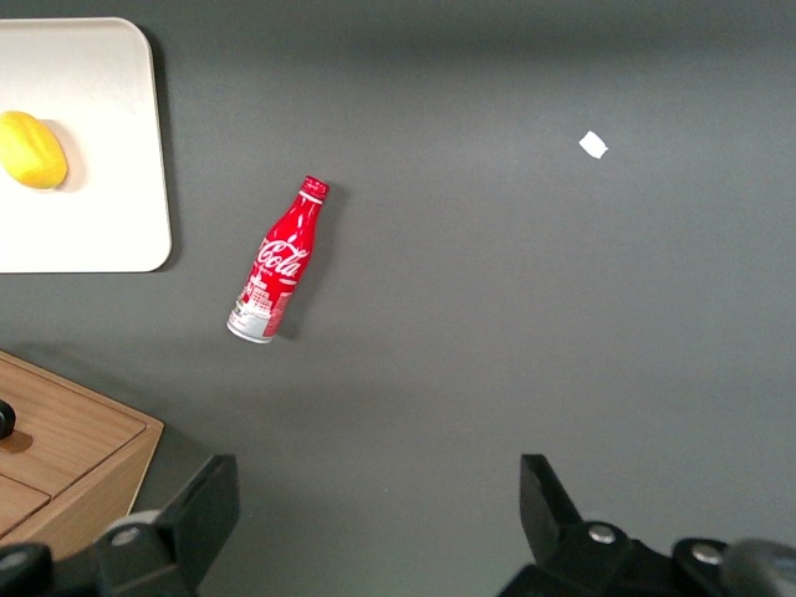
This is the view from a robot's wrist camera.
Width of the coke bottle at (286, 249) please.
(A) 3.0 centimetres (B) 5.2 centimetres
B
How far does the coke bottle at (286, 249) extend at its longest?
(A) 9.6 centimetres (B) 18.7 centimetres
B
